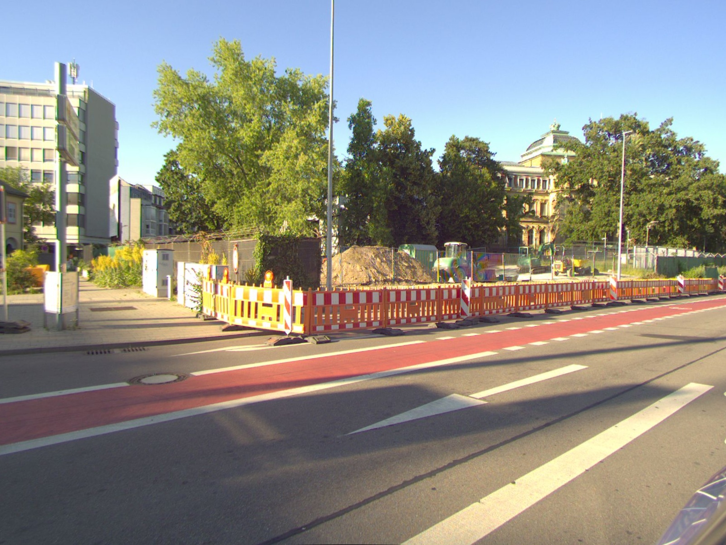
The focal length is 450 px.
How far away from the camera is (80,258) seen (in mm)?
38939

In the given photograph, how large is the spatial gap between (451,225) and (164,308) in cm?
4343

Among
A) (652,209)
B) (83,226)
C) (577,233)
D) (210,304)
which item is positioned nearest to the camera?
(210,304)

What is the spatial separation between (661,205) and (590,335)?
60820 millimetres

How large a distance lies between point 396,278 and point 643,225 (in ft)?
162

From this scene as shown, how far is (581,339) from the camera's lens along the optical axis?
985 centimetres

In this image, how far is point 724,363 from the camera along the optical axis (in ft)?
24.2

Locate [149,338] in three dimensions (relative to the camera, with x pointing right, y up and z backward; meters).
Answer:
(-4.43, -1.31, -9.21)

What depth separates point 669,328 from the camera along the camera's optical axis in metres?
11.8

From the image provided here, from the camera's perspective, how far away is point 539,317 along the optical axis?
47.8 feet

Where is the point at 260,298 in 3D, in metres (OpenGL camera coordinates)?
(-2.37, -0.56, -10.29)

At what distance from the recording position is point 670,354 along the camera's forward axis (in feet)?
26.7

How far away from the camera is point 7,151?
67.3 meters

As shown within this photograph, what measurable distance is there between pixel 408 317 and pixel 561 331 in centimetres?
373

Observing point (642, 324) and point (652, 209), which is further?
point (652, 209)

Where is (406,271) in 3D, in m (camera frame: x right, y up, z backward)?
(2.50, 0.06, -25.95)

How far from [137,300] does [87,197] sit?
67699mm

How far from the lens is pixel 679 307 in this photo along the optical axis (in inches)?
716

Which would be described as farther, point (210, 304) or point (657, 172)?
point (657, 172)

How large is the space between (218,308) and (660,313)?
48.3ft

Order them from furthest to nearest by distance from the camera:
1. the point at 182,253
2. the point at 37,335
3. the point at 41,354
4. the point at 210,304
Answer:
the point at 182,253
the point at 210,304
the point at 37,335
the point at 41,354

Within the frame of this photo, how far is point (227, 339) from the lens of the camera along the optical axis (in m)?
9.66

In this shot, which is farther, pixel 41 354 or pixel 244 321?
pixel 244 321
